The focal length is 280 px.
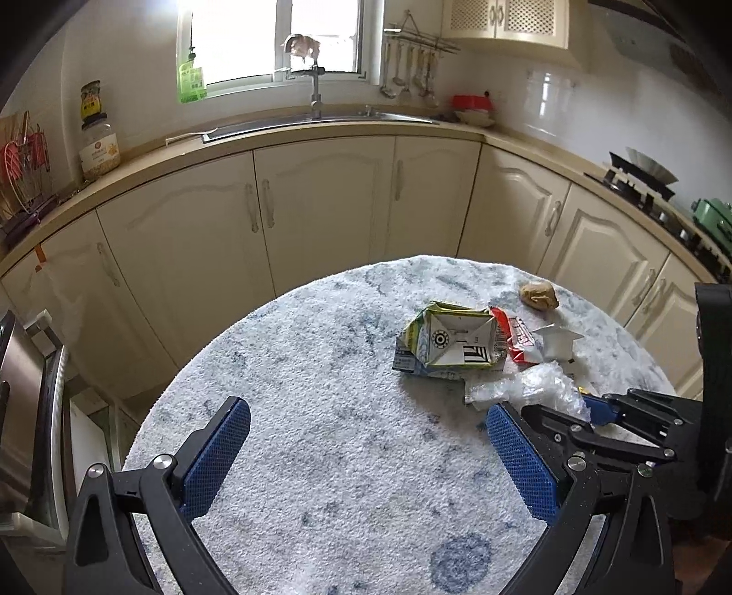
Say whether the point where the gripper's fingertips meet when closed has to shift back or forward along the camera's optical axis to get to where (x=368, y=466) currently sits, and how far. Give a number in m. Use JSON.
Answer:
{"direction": "forward", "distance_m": 0.035}

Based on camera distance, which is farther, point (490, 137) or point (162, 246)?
point (490, 137)

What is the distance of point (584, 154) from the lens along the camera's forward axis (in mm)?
936

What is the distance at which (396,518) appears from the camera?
141 mm

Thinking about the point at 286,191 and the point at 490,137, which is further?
the point at 490,137

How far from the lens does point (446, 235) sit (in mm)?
1154

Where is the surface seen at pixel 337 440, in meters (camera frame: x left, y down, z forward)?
(0.020, 0.079, 0.177)

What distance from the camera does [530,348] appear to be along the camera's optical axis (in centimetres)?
22.4

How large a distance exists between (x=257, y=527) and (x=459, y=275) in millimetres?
302

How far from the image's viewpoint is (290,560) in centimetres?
11.7

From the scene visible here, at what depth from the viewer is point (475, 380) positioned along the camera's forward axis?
196 millimetres

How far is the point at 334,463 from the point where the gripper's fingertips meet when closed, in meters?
0.07

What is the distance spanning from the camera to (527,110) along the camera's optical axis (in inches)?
42.39

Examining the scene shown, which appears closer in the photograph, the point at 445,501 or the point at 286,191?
the point at 445,501

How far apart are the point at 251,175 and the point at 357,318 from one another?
1.878 ft

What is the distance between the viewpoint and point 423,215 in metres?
1.01

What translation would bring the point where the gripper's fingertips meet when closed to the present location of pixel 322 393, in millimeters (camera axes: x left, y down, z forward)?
(33, 18, 71)

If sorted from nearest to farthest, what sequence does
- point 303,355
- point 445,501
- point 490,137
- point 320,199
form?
point 445,501, point 303,355, point 320,199, point 490,137

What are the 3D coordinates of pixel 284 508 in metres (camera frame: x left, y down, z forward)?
(0.050, 0.113, 0.141)

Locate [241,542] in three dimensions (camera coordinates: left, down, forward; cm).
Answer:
(7.5, 13.2, 12.0)

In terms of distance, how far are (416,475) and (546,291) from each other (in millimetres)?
229

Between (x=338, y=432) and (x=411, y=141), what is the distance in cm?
87.9

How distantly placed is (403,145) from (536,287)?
27.99 inches

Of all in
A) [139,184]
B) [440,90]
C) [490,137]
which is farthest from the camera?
[440,90]

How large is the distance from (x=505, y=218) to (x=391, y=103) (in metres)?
0.82

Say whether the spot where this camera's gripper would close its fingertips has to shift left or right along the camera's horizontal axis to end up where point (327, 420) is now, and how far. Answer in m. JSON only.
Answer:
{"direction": "left", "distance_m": 0.028}

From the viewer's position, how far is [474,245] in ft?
3.88
